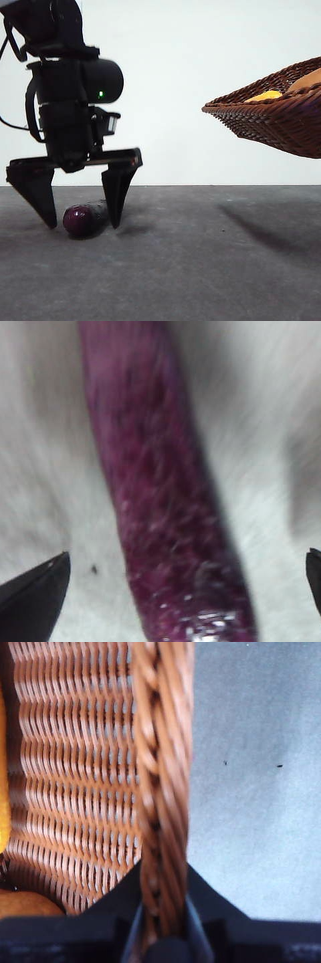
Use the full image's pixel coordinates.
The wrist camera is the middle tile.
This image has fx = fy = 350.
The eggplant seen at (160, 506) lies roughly 3.9 centimetres from the fingertips.
